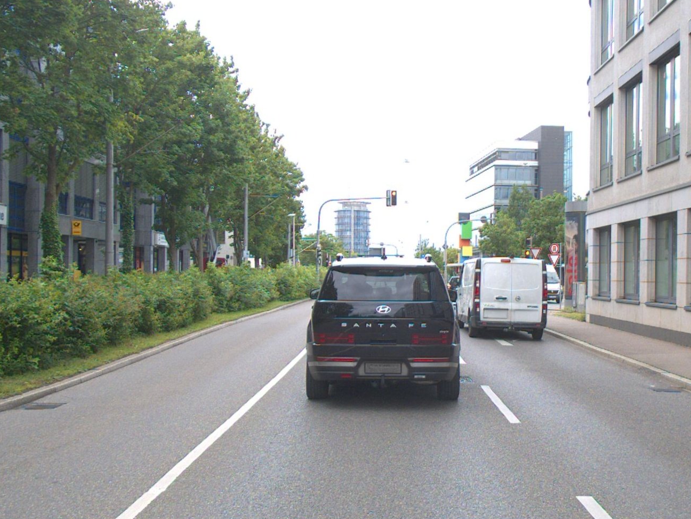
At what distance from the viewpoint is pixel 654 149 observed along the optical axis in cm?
2053

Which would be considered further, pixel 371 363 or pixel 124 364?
pixel 124 364

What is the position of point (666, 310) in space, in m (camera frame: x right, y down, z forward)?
(7.32, 1.11, 19.21)

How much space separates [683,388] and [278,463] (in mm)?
7395

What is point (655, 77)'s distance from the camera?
67.5 ft

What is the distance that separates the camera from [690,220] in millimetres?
17770

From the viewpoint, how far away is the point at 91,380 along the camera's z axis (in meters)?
13.5

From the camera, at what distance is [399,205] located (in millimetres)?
53823

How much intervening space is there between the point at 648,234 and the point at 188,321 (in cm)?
1195

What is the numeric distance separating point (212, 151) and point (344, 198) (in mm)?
12711

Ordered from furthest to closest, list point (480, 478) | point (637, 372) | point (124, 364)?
point (124, 364) → point (637, 372) → point (480, 478)

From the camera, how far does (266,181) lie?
68.6 meters

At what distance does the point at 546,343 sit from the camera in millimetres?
19643

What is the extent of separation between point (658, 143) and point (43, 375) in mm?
14846

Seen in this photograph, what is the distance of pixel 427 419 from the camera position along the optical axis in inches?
363

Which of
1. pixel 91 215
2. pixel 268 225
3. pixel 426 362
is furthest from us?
pixel 268 225

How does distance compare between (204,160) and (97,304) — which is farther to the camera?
(204,160)

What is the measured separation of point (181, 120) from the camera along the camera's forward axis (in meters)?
39.2

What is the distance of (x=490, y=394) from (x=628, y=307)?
12401 mm

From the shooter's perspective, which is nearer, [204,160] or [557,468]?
[557,468]

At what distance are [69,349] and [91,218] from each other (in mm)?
33488

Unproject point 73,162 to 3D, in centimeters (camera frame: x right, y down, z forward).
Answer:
(-945, -320, 3081)

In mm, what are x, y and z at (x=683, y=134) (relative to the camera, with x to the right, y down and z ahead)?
(7307, -2568, 18204)
